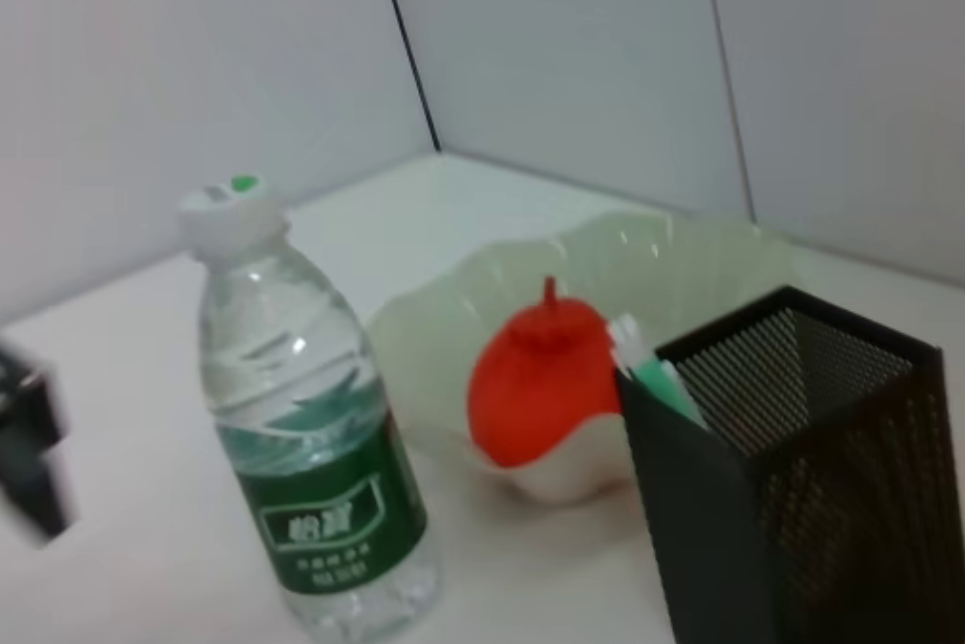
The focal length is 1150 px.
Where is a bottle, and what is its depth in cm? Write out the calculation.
Location: (295, 394)
Edges: (217, 185), (385, 633)
Size in the image = √((385 − 217)² + (633 − 185)²) = 478 px
True size ≈ 17.6 cm
Distance from the camera = focal length × true size ÷ size in the image = 1150 × 17.6 ÷ 478 = 42.3 cm
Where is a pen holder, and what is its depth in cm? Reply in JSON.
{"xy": [809, 530], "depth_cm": 31.8}
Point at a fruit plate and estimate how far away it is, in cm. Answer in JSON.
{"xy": [667, 270], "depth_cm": 59.7}
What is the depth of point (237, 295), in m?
0.392
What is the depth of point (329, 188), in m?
0.964
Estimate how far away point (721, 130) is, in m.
0.689
